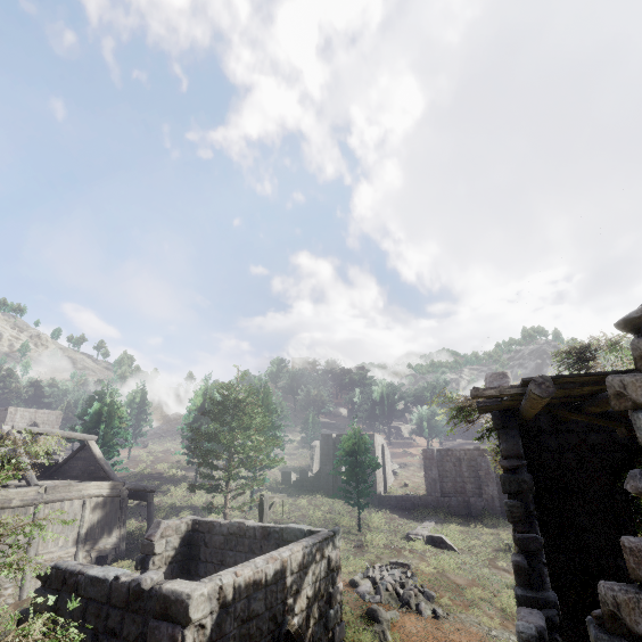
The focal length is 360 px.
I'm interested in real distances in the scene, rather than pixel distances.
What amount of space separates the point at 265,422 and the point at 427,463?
20.3 m

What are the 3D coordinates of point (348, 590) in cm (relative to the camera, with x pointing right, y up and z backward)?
(134, -1316, -1795)

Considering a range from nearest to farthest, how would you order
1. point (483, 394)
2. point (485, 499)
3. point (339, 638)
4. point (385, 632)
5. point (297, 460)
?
point (483, 394), point (339, 638), point (385, 632), point (485, 499), point (297, 460)

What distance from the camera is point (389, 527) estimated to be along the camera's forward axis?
2941cm

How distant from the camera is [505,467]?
7.61m

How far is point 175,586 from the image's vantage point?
20.2 ft

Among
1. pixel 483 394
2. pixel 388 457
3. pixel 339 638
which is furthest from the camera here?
pixel 388 457

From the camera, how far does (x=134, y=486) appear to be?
2263cm

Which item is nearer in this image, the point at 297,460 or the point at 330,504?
the point at 330,504

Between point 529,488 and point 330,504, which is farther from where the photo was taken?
point 330,504

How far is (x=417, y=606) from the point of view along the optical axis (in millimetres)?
16668

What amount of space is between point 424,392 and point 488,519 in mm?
48002

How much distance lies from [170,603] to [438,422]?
6304 centimetres

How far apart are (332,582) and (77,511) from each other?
16923mm

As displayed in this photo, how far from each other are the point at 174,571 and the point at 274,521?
619 inches

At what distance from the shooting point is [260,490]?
39074 millimetres

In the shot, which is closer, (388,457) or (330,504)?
(330,504)

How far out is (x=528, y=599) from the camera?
572cm

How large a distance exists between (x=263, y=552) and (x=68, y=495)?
14.3 m

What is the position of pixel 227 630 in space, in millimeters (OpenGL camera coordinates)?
(-1667, -5497, -6495)

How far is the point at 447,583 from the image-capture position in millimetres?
20251

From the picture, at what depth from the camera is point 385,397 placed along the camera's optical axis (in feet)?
258

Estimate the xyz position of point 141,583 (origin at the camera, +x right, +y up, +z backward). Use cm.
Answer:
(-310, -456, -629)
